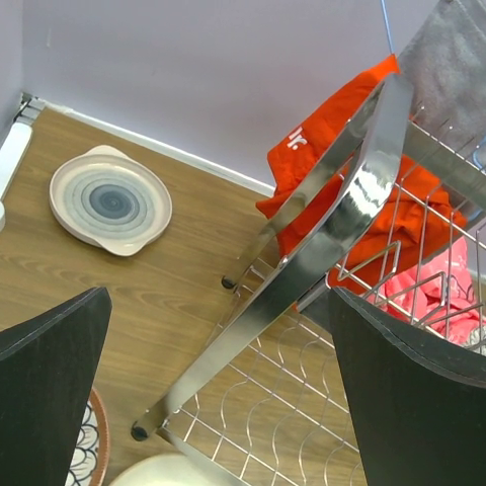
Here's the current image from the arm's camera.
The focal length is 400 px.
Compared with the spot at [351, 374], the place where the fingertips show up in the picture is higher.
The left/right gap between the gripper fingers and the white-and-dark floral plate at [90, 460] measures 14.3 centimetres left.
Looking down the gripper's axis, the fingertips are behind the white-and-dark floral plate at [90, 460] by 1.2 centimetres.
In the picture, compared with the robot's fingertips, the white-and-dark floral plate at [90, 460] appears lower.
